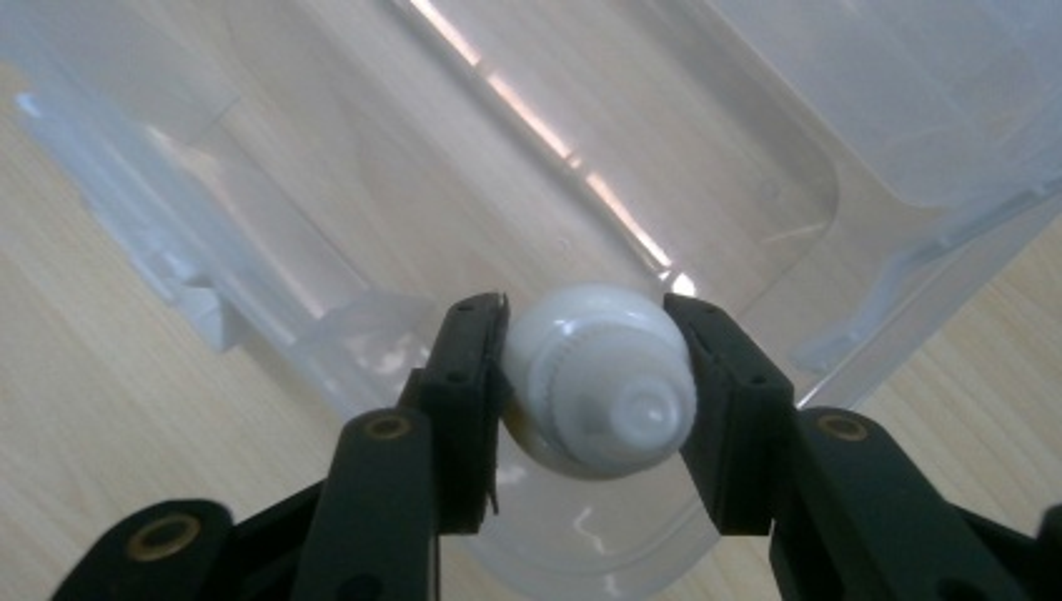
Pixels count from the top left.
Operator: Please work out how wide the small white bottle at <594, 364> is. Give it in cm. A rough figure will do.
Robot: 3 cm
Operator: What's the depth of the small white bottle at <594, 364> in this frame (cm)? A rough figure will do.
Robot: 7 cm
